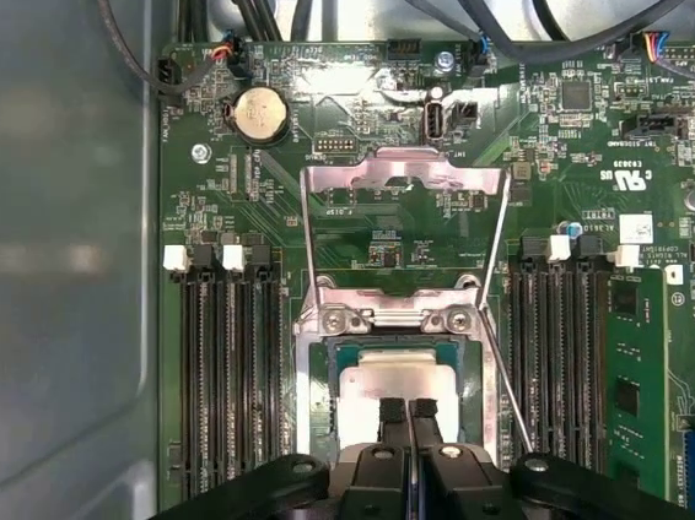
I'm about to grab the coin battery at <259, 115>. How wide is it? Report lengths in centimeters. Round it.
For the coin battery at <259, 115>, the width is 2 cm.
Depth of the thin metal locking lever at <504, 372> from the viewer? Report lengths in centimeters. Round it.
From the lens, the thin metal locking lever at <504, 372> is about 18 cm away.
